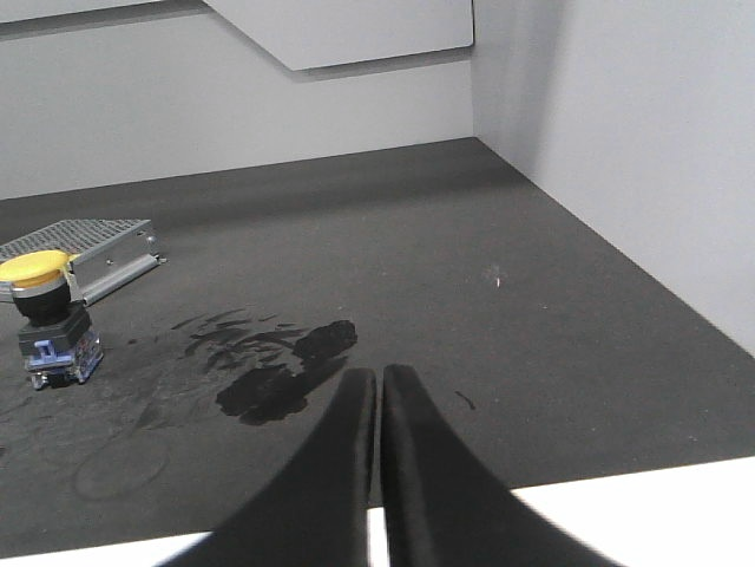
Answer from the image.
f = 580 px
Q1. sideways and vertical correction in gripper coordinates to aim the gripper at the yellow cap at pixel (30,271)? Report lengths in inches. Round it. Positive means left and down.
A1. [8, 2]

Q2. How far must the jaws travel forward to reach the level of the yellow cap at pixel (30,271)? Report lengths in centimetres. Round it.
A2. 21

